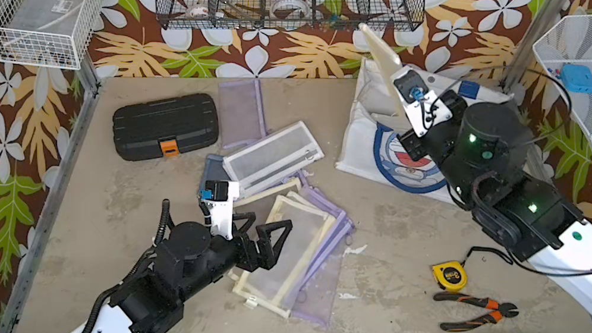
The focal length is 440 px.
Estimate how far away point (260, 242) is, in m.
0.67
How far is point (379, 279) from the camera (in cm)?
88.8
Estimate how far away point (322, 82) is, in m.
1.25
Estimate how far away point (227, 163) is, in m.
1.00
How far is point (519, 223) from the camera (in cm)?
46.9
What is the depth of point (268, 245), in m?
0.68
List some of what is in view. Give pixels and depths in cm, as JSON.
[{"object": "white mesh pouch", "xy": [292, 148], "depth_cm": 104.6}, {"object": "large purple mesh pouch", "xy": [314, 299], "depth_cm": 86.0}, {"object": "orange black pliers", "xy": [500, 310], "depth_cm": 84.3}, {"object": "black plastic tool case", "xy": [161, 128], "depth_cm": 105.0}, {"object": "yellow tape measure", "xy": [452, 276], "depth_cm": 86.3}]
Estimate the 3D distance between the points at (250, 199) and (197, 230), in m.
0.38
